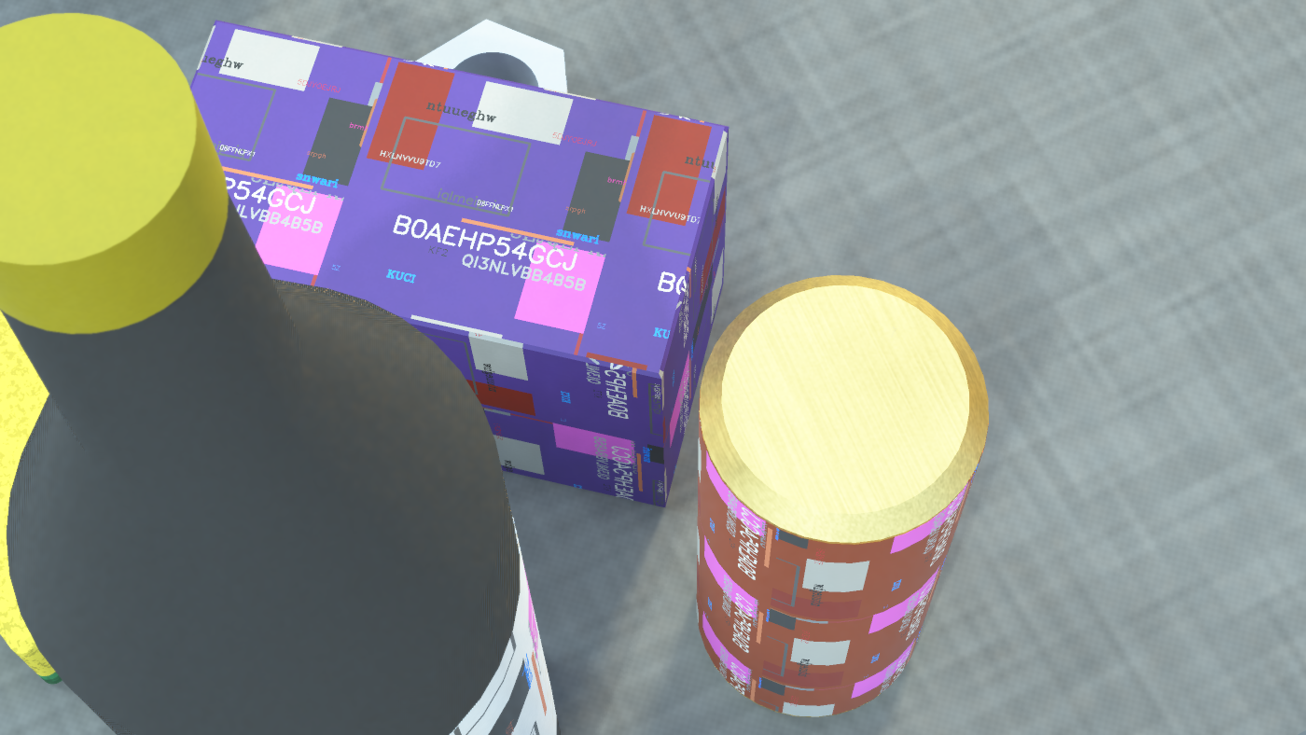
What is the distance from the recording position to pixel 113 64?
229mm

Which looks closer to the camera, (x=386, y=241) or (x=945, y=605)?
(x=386, y=241)

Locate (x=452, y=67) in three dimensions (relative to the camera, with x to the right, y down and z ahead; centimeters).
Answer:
(-5.1, -7.7, 55.4)

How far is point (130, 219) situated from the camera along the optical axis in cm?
22.2

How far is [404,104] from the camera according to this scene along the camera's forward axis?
47.9 centimetres

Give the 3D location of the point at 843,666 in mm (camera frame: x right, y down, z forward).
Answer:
(41, 64, 463)

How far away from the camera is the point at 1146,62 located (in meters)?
0.575

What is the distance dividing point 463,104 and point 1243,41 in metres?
0.224

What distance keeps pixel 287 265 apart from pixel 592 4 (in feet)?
0.510

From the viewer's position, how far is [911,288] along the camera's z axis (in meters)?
0.550

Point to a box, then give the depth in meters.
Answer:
(491, 236), 0.466 meters

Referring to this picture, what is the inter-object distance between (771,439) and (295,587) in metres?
0.119

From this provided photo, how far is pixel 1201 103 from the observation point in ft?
1.869

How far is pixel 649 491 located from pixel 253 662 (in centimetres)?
22.3

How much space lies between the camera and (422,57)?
0.555 m

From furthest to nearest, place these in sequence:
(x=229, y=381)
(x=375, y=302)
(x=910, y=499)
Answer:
(x=375, y=302)
(x=910, y=499)
(x=229, y=381)

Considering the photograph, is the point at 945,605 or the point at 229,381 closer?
the point at 229,381

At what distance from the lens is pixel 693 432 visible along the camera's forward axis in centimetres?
53.5
